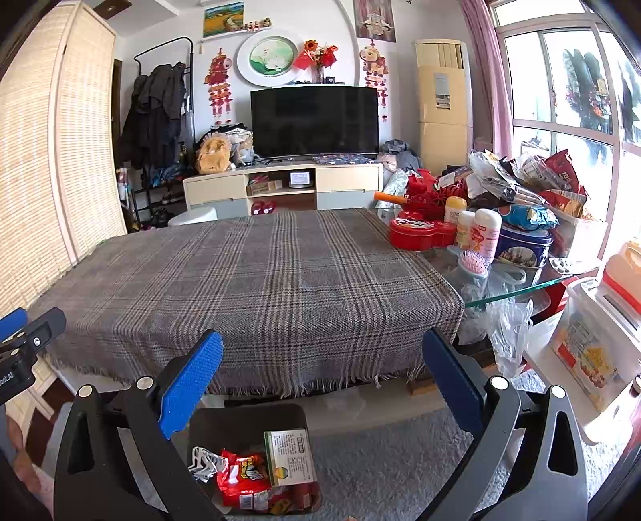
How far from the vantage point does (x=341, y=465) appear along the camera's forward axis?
1.328ft

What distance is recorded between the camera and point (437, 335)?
0.095 m

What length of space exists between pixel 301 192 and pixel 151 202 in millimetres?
1521

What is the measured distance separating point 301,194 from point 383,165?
686 mm

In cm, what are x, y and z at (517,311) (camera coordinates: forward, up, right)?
(33.1, -8.6, 35.5)

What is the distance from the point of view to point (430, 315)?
30.5cm

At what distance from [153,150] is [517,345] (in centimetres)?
228.5

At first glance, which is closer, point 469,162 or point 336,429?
point 336,429

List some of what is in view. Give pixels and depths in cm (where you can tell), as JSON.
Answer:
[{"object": "green-and-white carton", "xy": [291, 461], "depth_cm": 27.3}, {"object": "cloth-covered bench", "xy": [248, 281], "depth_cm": 39.0}, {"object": "dark bin", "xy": [250, 421], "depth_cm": 31.8}, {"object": "red snack wrapper", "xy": [240, 477]}]

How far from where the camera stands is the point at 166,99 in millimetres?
1294

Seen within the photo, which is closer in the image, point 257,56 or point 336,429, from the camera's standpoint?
point 336,429

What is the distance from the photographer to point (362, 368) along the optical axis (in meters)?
0.338

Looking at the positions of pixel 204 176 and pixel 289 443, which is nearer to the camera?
pixel 289 443

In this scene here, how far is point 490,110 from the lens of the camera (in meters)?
1.385

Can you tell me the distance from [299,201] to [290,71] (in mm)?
1208

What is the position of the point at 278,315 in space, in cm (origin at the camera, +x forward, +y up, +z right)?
(31.0, -6.8, -5.3)

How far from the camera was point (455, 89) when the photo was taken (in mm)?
1345

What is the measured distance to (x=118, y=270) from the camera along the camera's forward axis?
1.446ft
